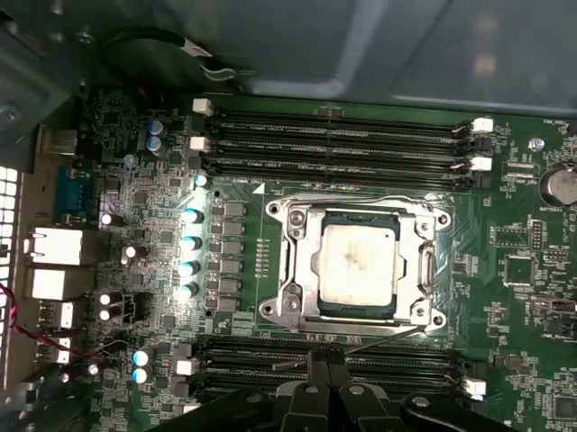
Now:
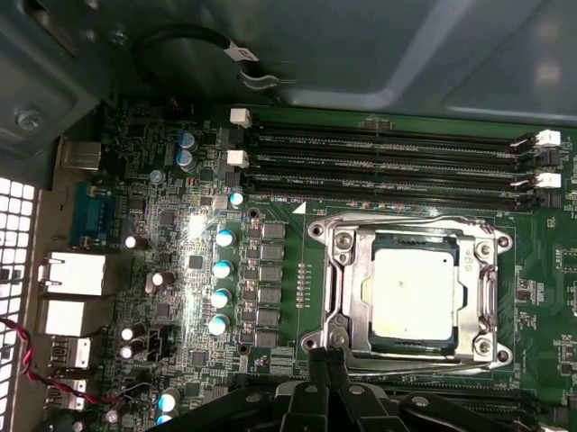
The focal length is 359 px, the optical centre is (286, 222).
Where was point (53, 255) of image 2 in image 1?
[37, 230]
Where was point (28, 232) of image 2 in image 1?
[13, 210]
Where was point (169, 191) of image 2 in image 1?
[142, 173]
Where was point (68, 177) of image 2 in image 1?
[49, 161]
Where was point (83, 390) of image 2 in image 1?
[67, 346]
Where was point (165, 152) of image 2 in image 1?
[137, 138]
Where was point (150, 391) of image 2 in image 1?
[127, 349]
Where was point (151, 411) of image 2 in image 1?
[129, 366]
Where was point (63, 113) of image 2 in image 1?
[37, 106]
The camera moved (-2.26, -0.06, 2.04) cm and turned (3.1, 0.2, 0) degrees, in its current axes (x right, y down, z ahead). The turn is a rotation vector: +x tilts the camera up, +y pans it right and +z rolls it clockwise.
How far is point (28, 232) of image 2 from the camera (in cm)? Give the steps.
Same point in image 1: (13, 210)
Lens distortion: small
Corrected for the turn = (13, 210) rotated by (-3.1, -0.2, 0) degrees = (11, 229)
Parallax in x = 11 - 28 = -17 px
Pixels from centre = 11 - 286 = -275 px
Depth = (focal length * move right - pixels from centre * move ahead) / parallax = (359 * (-2.26) - (-275) * 2.04) / (-17) = (-811.34 - (-561)) / (-17) = -250.34 / (-17) = 14.7 cm
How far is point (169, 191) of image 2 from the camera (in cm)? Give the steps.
Same point in image 1: (142, 173)
Lens distortion: small
Corrected for the turn = (142, 173) rotated by (-3.1, -0.2, 0) degrees = (141, 193)
Parallax in x = 141 - 169 = -28 px
Pixels from centre = 141 - 286 = -145 px
Depth = (focal length * move right - pixels from centre * move ahead) / parallax = (359 * (-2.26) - (-145) * 2.04) / (-28) = (-811.34 - (-295.8)) / (-28) = -515.54 / (-28) = 18.4 cm
